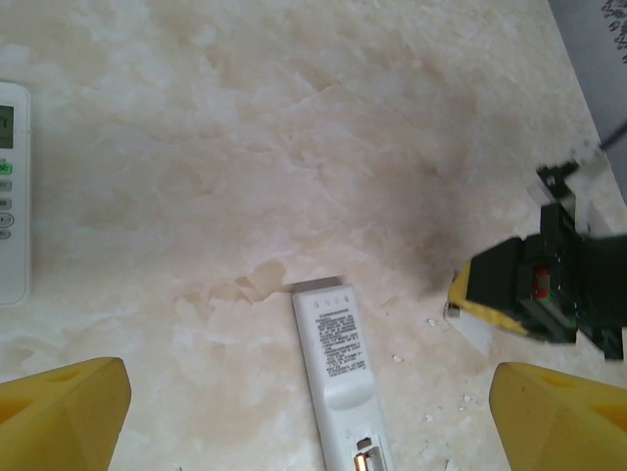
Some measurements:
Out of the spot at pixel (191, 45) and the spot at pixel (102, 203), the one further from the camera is the spot at pixel (191, 45).
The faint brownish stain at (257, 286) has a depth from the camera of 27.7 cm.
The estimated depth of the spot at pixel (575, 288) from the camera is 22.5 cm.
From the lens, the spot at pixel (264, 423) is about 25.4 cm away.
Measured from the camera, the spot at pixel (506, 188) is 44.4 cm away.
